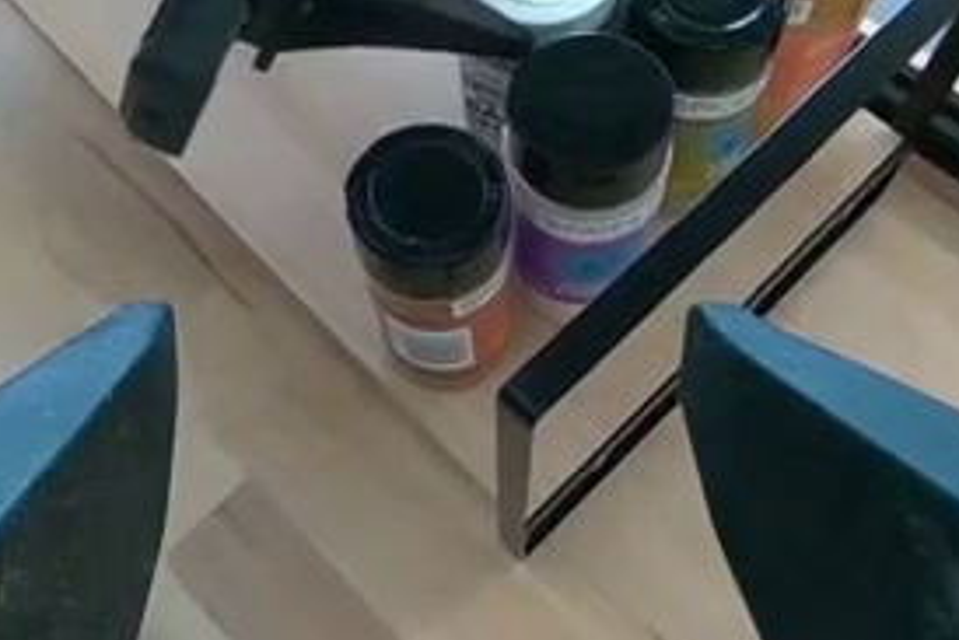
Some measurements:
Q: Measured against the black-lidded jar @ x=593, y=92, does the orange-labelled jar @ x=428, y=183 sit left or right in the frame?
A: left
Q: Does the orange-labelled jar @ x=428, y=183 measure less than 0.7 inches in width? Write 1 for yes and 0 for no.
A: 0
